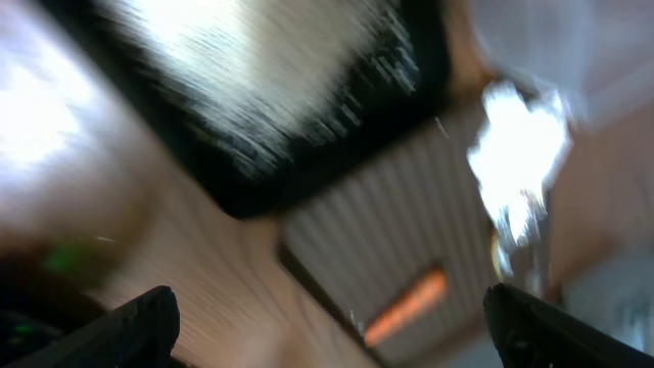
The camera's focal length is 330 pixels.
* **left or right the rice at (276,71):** left
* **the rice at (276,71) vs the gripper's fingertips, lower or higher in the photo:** higher
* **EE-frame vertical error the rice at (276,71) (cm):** up: 4.2
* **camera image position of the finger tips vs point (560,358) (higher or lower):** higher
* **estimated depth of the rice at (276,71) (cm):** 22.4
